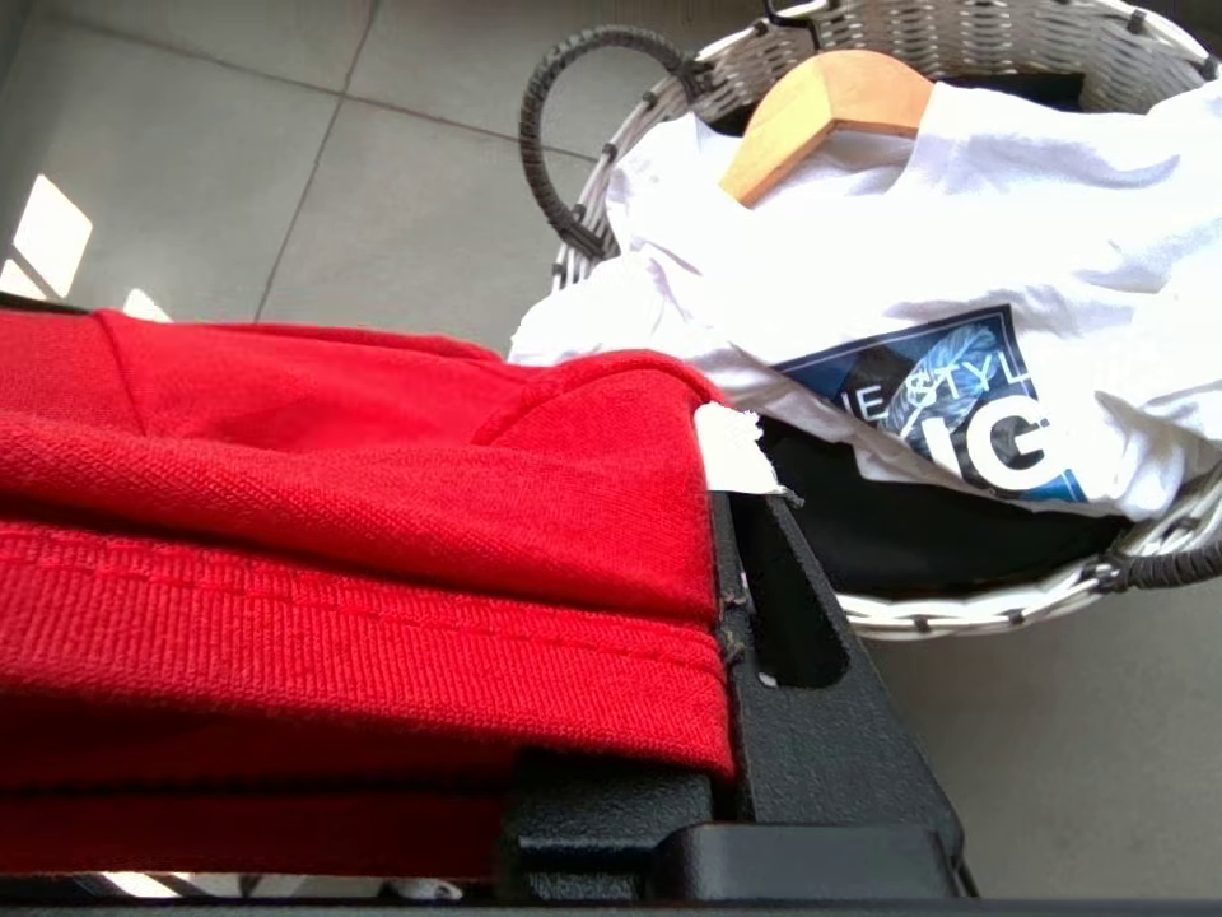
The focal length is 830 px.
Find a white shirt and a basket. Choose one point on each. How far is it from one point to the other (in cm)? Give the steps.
White shirt: at (1017, 297), depth ≈ 39.0 cm
Basket: at (1102, 40), depth ≈ 41.3 cm
Offset across the image ≈ 14.7 cm
Depth offset = 41.3 - 39.0 = 2.3 cm
Straight-line distance = sqrt(offset across the image^2 + depth offset^2) = sqrt(14.7^2 + 2.3^2) = 14.9 cm
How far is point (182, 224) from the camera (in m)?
1.075
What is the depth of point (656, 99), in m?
0.493
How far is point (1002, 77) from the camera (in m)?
0.464
